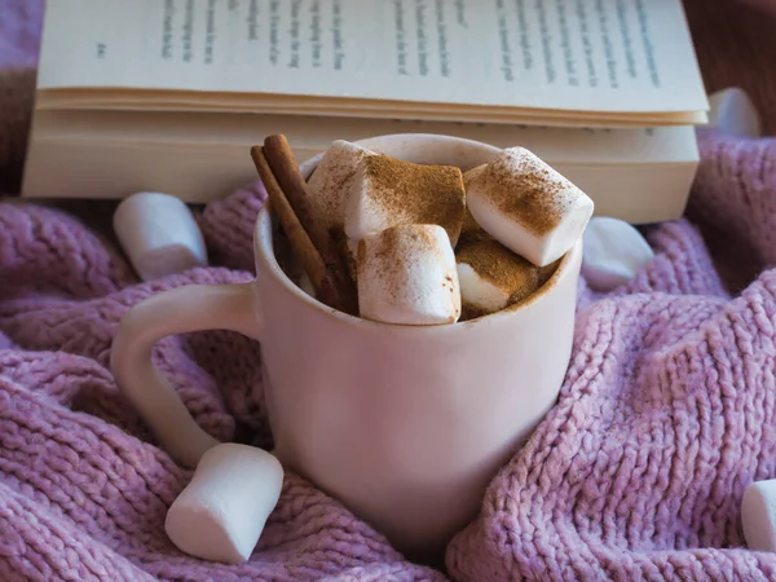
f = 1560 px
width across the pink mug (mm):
119
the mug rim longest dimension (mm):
82
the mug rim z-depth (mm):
389
